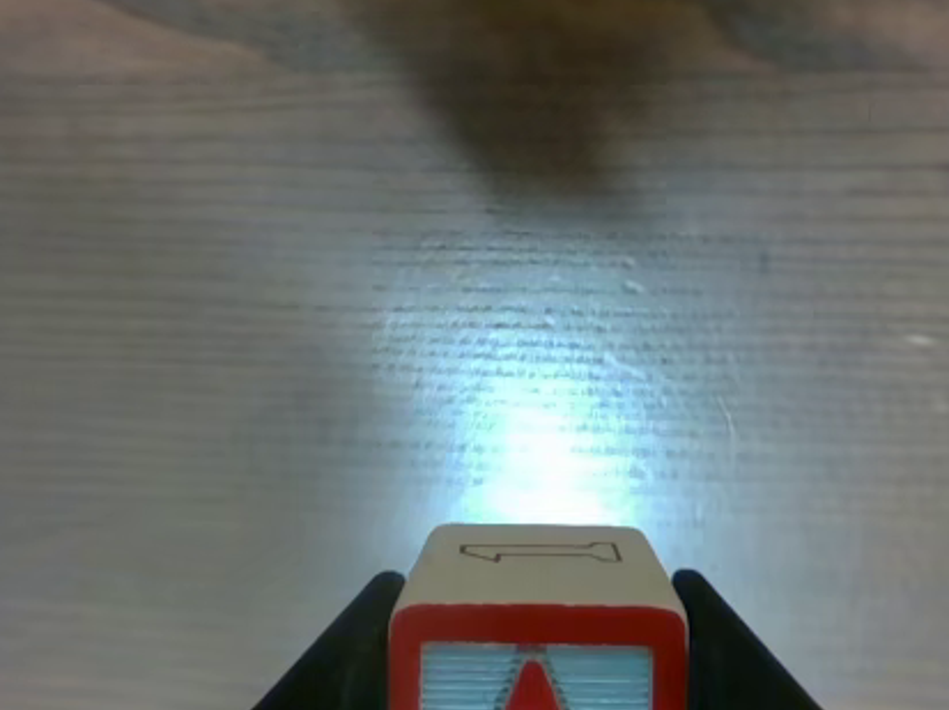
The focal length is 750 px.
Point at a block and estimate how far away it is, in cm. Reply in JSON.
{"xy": [536, 639], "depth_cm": 7.2}
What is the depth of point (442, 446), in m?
0.170
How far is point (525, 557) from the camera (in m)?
0.085
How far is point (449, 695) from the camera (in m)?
0.073
